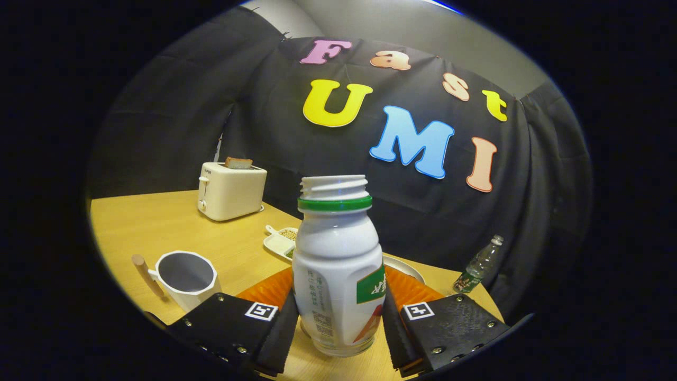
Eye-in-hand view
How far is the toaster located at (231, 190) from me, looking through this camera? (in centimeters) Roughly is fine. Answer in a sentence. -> I'd say 41 cm.
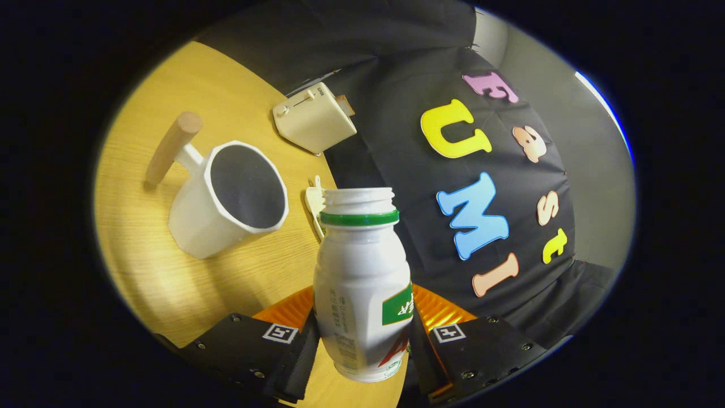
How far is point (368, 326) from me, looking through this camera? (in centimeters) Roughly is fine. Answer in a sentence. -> I'd say 8 cm.
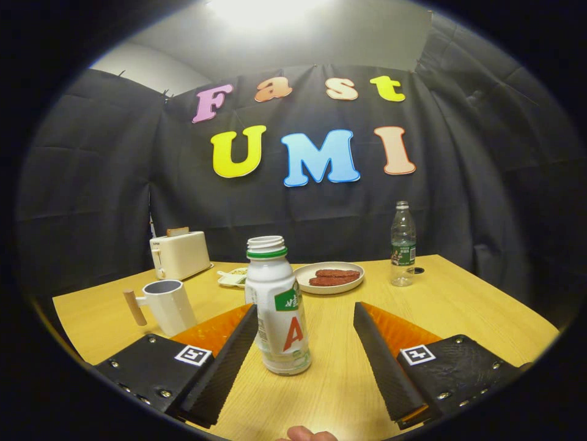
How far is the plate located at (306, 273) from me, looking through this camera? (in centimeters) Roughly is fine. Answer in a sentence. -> I'd say 56 cm.
